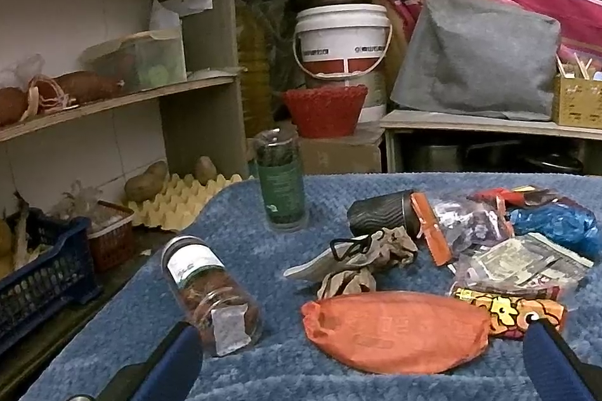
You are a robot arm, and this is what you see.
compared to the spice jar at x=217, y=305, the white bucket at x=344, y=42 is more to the right in this shot.
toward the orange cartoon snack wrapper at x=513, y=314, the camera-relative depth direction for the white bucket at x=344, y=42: closer
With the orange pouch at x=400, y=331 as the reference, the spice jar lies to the left in the picture.
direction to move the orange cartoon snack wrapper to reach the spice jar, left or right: left
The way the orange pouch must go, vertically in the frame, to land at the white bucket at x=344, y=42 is up.
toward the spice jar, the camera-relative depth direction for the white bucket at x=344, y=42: closer
